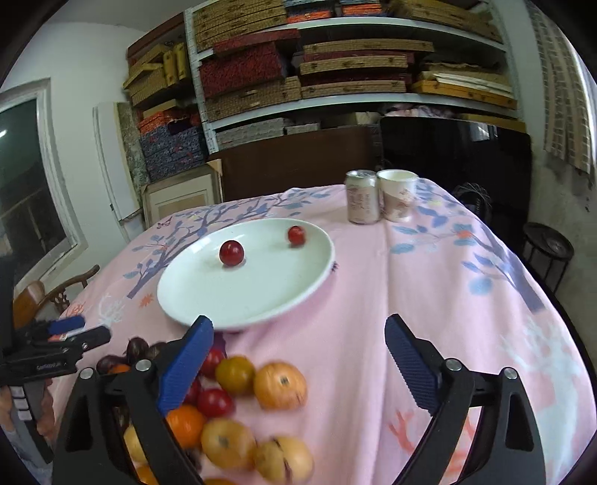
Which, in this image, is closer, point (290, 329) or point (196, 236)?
point (290, 329)

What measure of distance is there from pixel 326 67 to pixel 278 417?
1.245 metres

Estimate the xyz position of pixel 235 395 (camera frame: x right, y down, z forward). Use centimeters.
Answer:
(-5.9, 12.9, 17.5)

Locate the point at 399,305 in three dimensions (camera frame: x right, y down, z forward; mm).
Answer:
(108, 55, 231)

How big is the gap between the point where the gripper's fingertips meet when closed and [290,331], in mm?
115

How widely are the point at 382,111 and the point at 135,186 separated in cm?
164.3

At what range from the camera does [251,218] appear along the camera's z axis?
52.0cm

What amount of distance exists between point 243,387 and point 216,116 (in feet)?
4.274

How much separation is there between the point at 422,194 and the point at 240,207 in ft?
1.482

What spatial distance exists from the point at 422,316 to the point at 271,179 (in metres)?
1.096

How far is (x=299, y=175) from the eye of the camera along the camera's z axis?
113.8 centimetres

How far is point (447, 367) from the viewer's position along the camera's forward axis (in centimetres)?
6.4

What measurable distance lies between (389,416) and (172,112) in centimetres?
183.5

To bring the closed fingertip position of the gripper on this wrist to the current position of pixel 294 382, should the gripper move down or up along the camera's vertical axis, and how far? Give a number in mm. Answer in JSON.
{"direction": "down", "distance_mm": 63}

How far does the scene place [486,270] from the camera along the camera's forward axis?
0.225m

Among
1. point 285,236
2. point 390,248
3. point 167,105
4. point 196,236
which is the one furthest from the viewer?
point 167,105

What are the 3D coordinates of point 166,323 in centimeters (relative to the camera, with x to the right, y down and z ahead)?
(-18.1, 9.4, 26.5)

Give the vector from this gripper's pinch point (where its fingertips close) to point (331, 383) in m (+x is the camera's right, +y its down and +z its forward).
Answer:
(0.026, 0.074, 0.046)

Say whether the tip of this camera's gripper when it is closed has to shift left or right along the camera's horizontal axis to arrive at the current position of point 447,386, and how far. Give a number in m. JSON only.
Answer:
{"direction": "right", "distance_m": 0.051}

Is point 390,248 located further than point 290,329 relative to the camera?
Yes

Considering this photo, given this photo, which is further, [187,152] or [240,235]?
[187,152]

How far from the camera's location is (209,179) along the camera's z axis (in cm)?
117.1

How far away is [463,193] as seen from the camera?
0.921 metres

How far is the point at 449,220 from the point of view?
1.135 ft

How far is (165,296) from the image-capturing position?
10.56 inches

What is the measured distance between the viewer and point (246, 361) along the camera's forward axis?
178mm

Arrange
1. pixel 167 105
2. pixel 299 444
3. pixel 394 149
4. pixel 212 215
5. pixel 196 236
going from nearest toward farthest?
pixel 299 444 < pixel 196 236 < pixel 212 215 < pixel 394 149 < pixel 167 105
